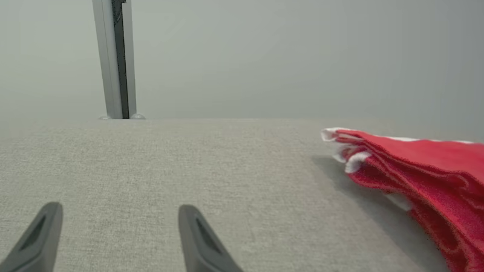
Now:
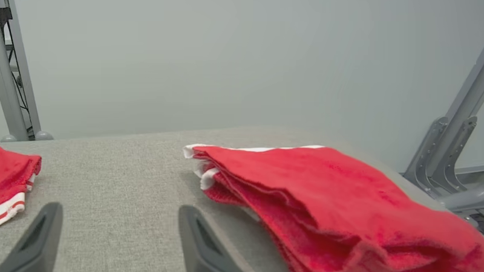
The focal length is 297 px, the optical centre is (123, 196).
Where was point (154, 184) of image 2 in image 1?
[285, 165]
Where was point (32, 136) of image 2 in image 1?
[127, 117]
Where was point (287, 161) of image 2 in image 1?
[440, 152]
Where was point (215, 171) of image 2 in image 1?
[366, 154]
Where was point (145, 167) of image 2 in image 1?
[271, 149]
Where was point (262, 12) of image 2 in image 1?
out of view
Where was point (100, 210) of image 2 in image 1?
[233, 184]
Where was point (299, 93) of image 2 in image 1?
[423, 89]
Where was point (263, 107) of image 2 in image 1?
[378, 102]
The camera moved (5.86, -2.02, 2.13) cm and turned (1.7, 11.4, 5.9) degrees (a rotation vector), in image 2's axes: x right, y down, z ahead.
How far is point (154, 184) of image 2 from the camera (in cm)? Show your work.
Match in image 1: (285, 165)
Lens distortion: small
With the camera's turn undone = (285, 165) rotated by (-1.7, -11.4, -5.9) degrees = (212, 164)
Shift in x = 212 − 154 = 58 px
Pixels from centre = 212 − 123 = 89 px
Depth = (focal length × move right − pixels from centre × move ahead) / shift = (297 × 5.86 − 89 × 2.13) / 58 = (1740.42 − 189.57) / 58 = 1550.85 / 58 = 26.7 cm
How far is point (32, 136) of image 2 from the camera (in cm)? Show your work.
Match in image 1: (127, 117)
Lens distortion: small
With the camera's turn undone = (127, 117) rotated by (-1.7, -11.4, -5.9) degrees = (60, 128)
Shift in x = 60 − 32 = 28 px
Pixels from centre = 60 − 123 = -63 px
Depth = (focal length × move right − pixels from centre × move ahead) / shift = (297 × 5.86 − (-63) × 2.13) / 28 = (1740.42 − (-134.19)) / 28 = 1874.61 / 28 = 67.0 cm
